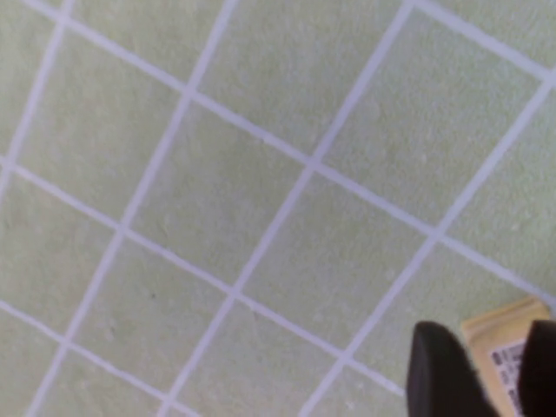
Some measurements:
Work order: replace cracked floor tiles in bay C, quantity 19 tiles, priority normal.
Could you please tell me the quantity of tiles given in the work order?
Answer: The work order gives a quantity of 19 tiles.
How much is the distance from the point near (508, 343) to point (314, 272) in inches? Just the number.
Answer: 2.2
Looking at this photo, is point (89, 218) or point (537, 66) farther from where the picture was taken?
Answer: point (89, 218)
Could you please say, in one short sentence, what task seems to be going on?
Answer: The gripper seems to be picking up or placing a small tan item with a label.
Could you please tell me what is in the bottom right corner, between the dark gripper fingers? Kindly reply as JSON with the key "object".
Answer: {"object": "a tan or orange box-like item with a pale label bearing dark markings"}
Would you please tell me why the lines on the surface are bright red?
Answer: They aren't red; they're pale lavender.
